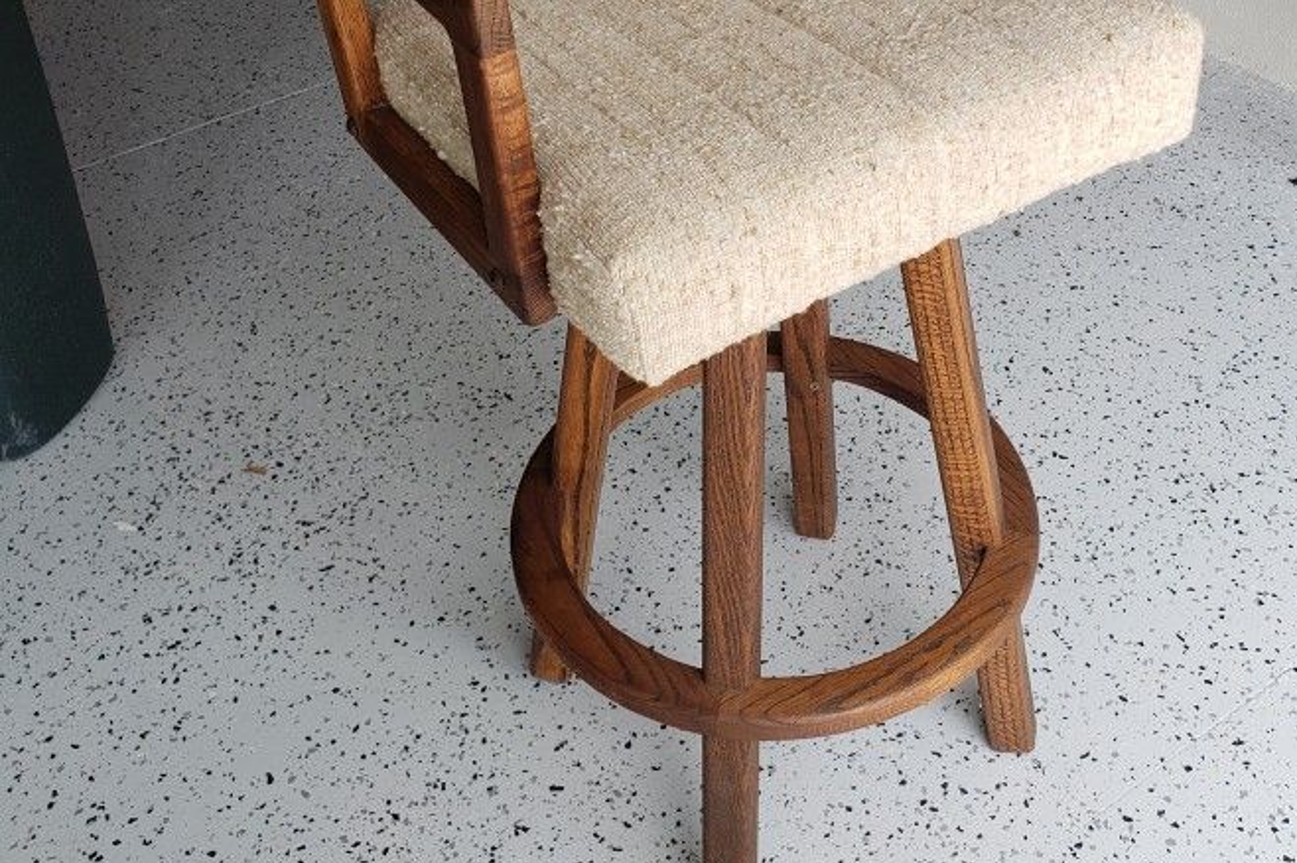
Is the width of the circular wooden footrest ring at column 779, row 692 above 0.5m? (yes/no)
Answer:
No
